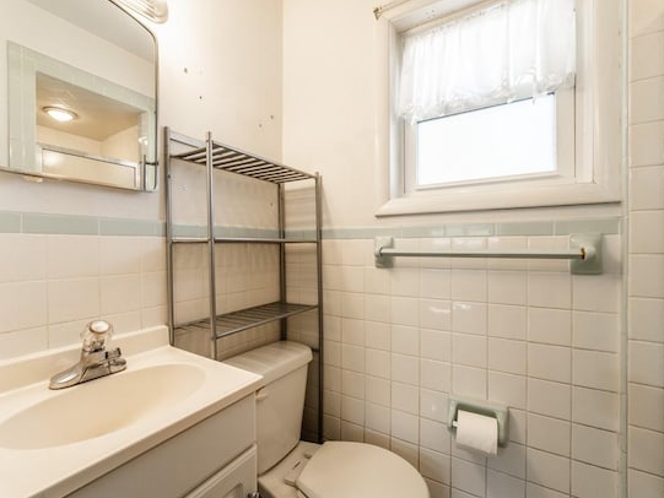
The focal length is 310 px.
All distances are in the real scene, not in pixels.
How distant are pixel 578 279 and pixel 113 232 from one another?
1.38 meters

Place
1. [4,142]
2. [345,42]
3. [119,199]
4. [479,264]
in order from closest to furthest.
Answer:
[4,142]
[119,199]
[479,264]
[345,42]

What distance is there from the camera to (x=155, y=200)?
39.1 inches

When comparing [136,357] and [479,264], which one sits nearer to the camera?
[136,357]

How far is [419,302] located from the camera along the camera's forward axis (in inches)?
47.3

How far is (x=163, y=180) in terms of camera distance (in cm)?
101

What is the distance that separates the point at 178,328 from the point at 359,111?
1.09 meters

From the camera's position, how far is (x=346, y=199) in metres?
1.36

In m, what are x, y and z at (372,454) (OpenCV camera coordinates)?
(0.14, 0.73, 1.12)

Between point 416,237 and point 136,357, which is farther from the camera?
point 416,237

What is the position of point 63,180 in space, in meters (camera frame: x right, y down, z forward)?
(-0.69, -0.18, 0.79)

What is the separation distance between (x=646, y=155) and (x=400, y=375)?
1.01m

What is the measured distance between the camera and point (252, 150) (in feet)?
4.49

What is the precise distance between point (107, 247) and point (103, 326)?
0.76 feet

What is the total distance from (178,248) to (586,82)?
1423 millimetres

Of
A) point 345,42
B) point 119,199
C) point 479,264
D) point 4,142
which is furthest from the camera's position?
point 345,42

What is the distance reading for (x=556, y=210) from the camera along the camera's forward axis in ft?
3.24

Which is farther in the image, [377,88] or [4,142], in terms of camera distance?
[377,88]

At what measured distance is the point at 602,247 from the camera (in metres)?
0.94

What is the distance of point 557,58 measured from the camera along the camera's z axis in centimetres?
103

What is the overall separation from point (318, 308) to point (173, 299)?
59 cm

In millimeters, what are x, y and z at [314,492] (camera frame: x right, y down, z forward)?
(-54, 731, 941)

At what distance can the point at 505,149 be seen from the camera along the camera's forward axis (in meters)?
1.16
